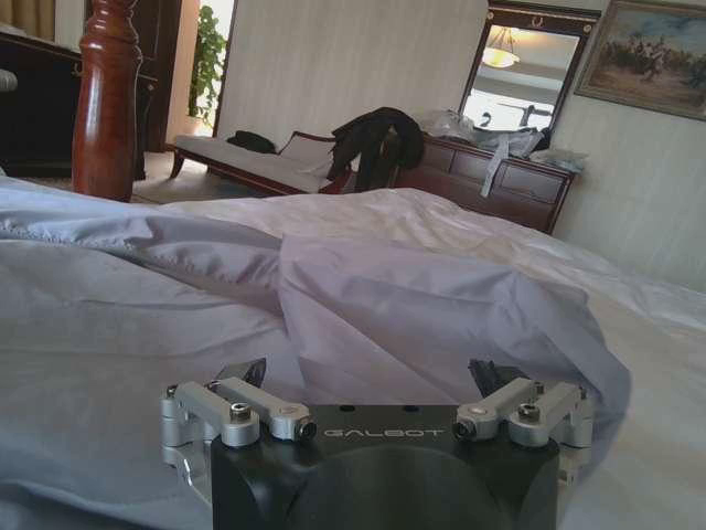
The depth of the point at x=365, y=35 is 3605 mm.
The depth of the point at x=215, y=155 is 3582 mm.
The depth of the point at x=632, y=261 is 3024 mm.
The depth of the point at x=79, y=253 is 314 mm.
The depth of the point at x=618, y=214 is 3023 mm.
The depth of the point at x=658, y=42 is 2754 mm.
